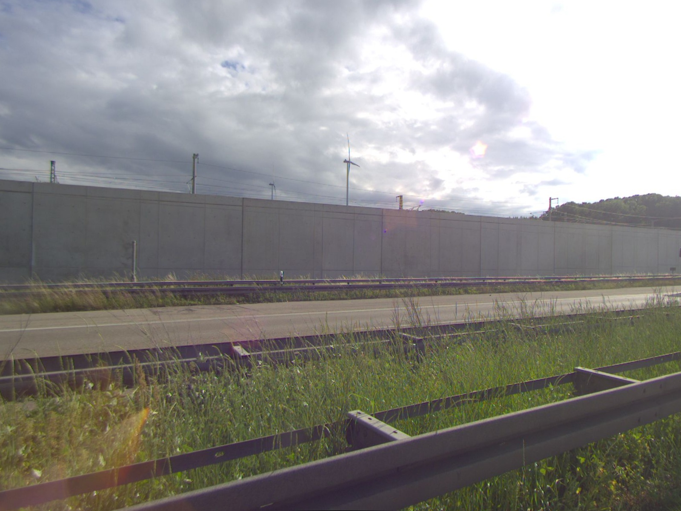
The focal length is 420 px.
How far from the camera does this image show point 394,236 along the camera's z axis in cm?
3026

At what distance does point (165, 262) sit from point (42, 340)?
14.9 m

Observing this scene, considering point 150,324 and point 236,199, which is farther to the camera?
point 236,199

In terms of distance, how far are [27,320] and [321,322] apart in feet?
25.4

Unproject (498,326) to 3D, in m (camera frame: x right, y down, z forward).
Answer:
(2.11, 0.91, 5.57)

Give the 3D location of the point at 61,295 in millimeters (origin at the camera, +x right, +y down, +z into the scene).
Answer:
(-10047, 1383, 15150)

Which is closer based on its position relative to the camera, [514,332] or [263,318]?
[514,332]

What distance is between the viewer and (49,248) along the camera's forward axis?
20.1 m

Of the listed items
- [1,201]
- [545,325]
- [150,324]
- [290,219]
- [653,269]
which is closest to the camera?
[545,325]

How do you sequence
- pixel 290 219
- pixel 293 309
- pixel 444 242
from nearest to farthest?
pixel 293 309 < pixel 290 219 < pixel 444 242

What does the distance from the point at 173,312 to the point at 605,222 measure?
46.3 meters

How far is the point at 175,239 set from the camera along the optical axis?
75.0 ft

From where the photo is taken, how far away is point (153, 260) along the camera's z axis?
22.3m

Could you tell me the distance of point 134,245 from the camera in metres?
21.9

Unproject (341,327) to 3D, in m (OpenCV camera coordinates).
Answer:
(0.01, 1.64, 9.87)

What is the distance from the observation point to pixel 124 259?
21.6 m

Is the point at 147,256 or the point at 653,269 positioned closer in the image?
the point at 147,256

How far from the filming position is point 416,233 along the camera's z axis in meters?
31.3

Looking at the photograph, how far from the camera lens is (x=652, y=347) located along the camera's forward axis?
4.49m

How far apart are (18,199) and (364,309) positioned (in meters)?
17.1

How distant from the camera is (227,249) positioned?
24274 millimetres

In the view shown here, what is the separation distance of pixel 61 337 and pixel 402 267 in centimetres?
2440

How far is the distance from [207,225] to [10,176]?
9.00m
